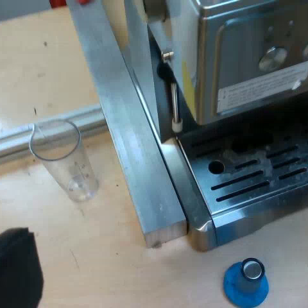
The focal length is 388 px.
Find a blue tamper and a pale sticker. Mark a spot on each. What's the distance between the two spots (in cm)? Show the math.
Blue tamper: at (246, 281), depth ≈ 39.0 cm
Pale sticker: at (265, 86), depth ≈ 27.1 cm
Difference in the image plane ≈ 17.2 cm
Depth difference = 39.0 - 27.1 = 11.9 cm
Total distance = √(difference in the image plane² + depth difference²) = √(17.2² + 11.9²) = 20.9 cm
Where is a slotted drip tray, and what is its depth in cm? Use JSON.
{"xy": [278, 173], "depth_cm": 45.7}
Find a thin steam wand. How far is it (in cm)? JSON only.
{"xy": [175, 103], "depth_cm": 41.9}
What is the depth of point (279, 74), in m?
0.264
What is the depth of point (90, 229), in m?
0.487
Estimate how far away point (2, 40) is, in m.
0.647
